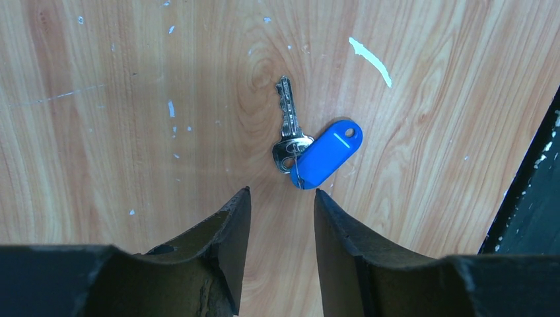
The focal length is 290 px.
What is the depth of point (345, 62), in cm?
14.5
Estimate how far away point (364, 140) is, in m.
0.164
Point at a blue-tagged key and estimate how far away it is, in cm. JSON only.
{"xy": [329, 151], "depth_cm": 15.7}
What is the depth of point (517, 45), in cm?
14.8
